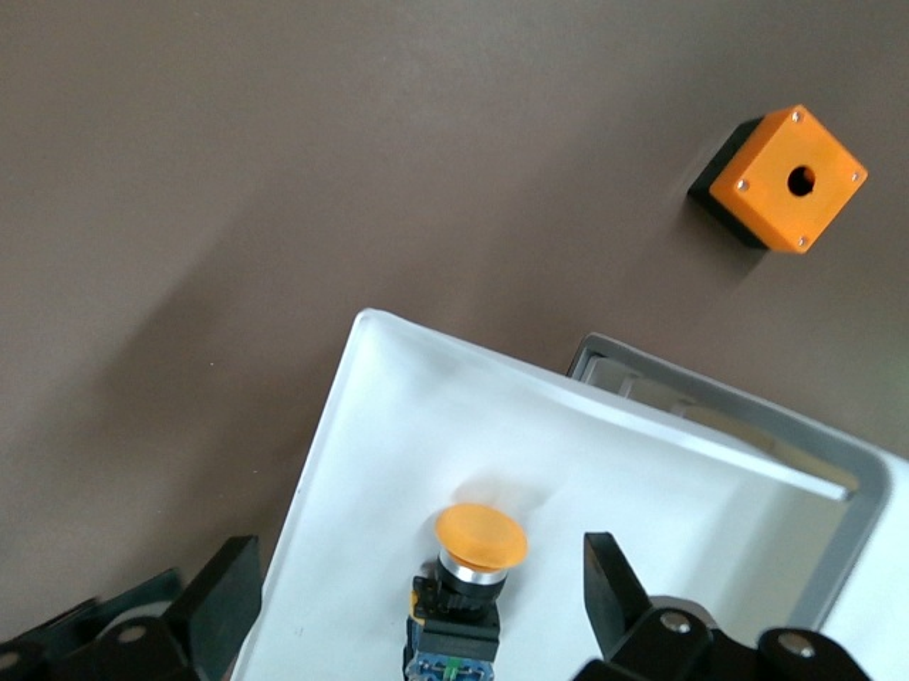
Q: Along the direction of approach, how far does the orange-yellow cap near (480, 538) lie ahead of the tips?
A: Roughly 55 mm
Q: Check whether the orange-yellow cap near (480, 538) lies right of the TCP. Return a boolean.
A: True
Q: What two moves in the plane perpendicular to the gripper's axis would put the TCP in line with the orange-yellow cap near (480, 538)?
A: Right: 20 mm, down: 26 mm
